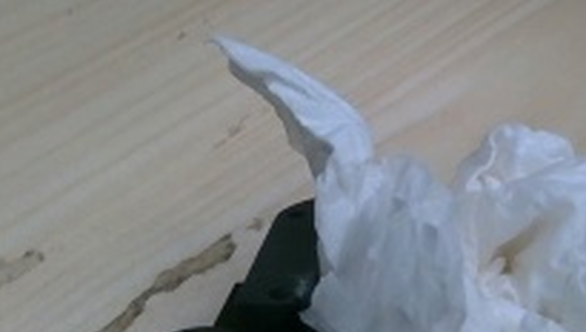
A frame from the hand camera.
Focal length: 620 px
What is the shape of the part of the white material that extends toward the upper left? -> It is a curved, tapering strip that narrows to a point.
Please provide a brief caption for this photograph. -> Crumpled white material on a wooden surface
Tell me how far into the scene the surface at (467, 1) sits, measured from the camera. -> Approximately 7 inches
how far away is the surface at (118, 321) from the camera in this shot -> Approximately 5 inches
Distance of the surface at (435, 84) from the lens? -> Approximately 6 inches
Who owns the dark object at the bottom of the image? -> The photo cannot show its owner.
